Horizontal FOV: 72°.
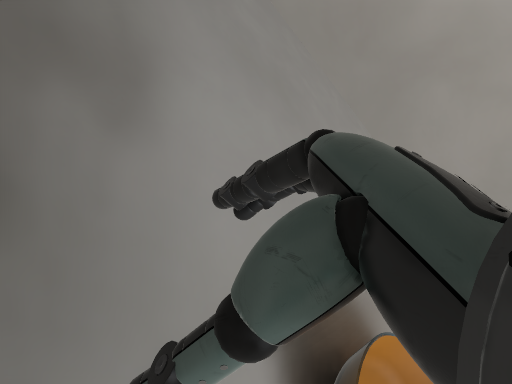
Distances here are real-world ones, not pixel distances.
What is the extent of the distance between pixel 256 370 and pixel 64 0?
12.06 inches

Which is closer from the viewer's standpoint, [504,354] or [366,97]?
[504,354]

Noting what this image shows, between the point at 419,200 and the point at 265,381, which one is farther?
the point at 265,381

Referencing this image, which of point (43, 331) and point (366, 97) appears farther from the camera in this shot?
point (366, 97)

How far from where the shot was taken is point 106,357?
0.185 metres

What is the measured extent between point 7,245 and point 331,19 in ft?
3.057

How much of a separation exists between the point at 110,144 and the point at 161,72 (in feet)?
0.337

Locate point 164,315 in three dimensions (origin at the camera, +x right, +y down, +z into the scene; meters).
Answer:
(-0.056, 0.076, 0.219)

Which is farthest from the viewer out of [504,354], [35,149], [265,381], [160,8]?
[160,8]

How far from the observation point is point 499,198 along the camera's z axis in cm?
111.8

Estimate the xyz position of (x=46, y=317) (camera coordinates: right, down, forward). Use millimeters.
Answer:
(-102, 61, 173)

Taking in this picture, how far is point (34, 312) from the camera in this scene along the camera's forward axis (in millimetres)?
170

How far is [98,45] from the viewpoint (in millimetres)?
271

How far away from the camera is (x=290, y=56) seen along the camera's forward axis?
22.02 inches

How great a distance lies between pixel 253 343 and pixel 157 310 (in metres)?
0.148

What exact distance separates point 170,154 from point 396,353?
0.912ft

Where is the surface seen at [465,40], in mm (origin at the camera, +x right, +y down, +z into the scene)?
(514, -371, 869)

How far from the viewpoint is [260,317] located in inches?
3.27

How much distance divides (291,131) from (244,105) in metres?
0.085

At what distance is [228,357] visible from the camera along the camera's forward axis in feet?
0.300

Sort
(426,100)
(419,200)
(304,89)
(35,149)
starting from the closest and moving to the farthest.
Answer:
(419,200)
(35,149)
(304,89)
(426,100)

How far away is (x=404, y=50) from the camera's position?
0.917 m

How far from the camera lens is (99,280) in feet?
0.652
